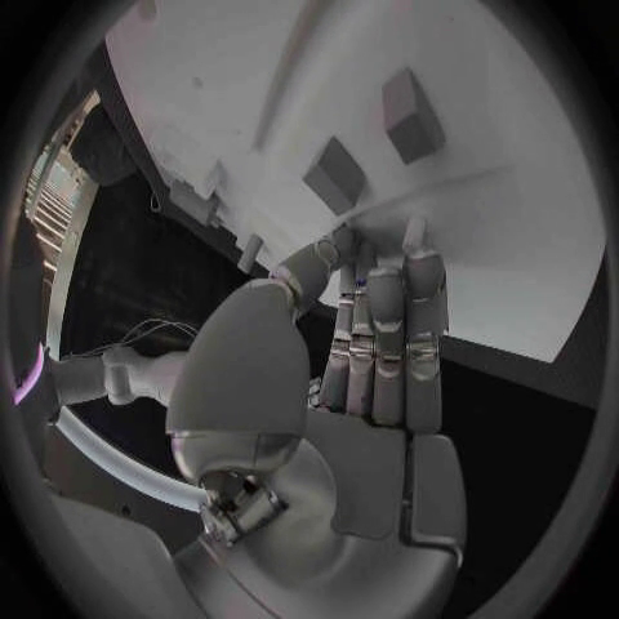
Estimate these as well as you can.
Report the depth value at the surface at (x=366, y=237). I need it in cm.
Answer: around 11.4 cm
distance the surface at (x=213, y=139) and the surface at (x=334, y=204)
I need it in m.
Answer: around 0.106 m
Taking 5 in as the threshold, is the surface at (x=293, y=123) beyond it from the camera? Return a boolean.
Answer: false
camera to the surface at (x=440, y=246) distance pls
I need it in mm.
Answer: around 81 mm
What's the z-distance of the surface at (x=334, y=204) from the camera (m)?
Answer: around 0.067 m
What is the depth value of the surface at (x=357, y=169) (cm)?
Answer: around 6.4 cm
